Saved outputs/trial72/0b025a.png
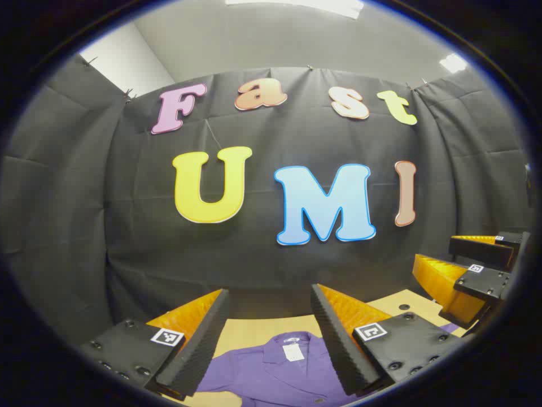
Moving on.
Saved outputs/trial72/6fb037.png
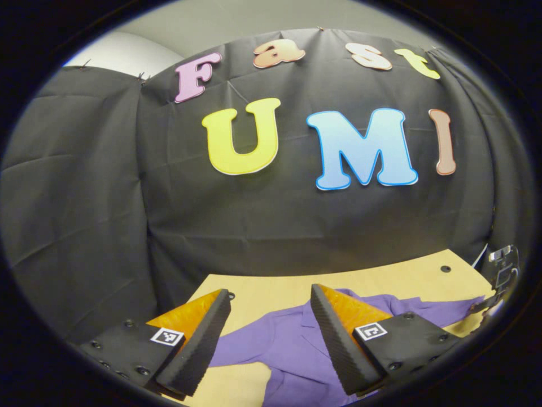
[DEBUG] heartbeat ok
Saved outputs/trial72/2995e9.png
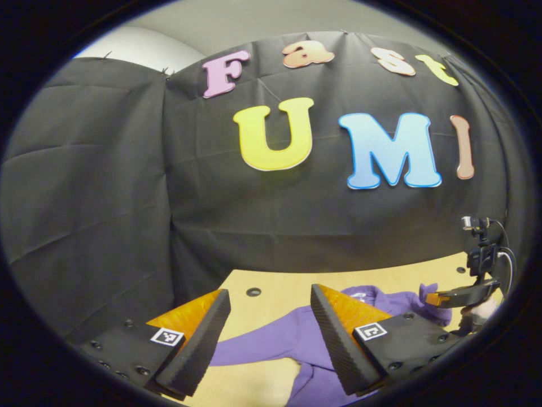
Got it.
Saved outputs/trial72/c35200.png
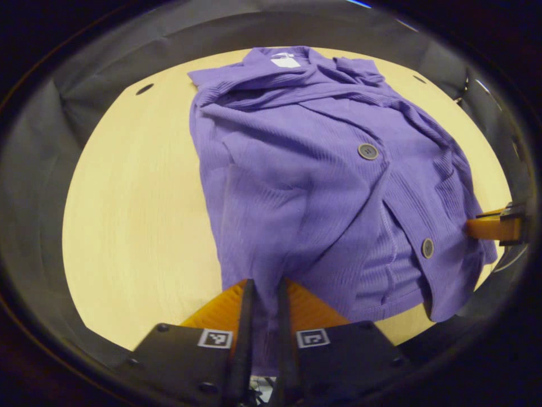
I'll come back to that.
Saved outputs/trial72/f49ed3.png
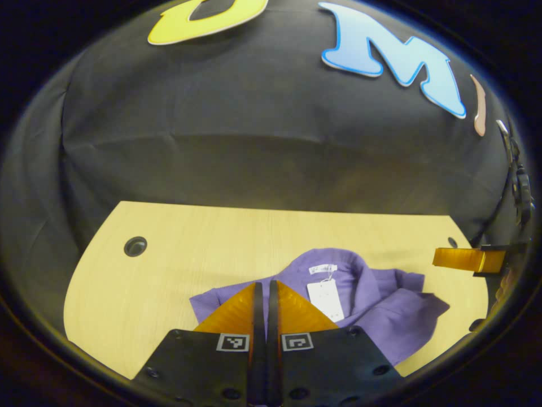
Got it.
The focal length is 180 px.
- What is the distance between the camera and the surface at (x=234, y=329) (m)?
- Roughly 0.073 metres.
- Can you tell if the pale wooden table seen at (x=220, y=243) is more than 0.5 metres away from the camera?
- no
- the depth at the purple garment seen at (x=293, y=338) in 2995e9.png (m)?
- It's roughly 0.354 metres from the lens.
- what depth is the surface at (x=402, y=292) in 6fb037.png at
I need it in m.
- It's 0.373 metres away.
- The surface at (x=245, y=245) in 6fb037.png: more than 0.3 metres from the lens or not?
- yes
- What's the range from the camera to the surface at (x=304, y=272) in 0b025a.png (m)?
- Estimated at 0.657 metres.
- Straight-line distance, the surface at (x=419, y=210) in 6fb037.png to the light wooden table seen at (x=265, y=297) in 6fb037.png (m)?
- That's roughly 0.685 metres.
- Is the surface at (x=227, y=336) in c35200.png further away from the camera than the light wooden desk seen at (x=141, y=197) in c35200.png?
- no
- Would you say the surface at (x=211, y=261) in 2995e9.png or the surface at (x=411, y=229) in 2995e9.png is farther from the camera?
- I think the surface at (x=211, y=261) in 2995e9.png.
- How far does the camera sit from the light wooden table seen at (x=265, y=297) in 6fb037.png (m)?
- About 0.569 metres.
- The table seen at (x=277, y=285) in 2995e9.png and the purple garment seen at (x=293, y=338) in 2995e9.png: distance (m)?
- Around 0.289 metres, point to point.
